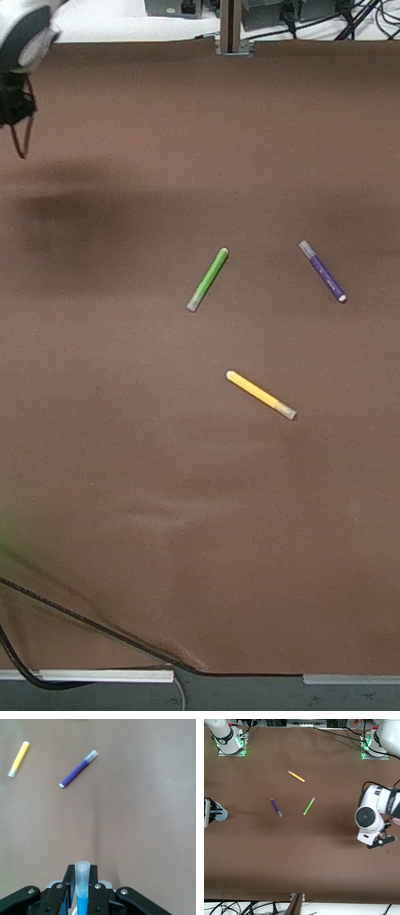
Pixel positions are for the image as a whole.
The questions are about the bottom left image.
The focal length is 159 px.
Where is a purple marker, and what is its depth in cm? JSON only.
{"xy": [79, 769], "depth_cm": 42.1}
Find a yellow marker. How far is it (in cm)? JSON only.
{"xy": [18, 759], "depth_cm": 54.1}
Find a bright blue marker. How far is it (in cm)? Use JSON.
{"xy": [82, 896], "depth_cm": 15.3}
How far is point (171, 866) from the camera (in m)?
0.297
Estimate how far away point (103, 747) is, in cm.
41.4
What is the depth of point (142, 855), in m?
0.322
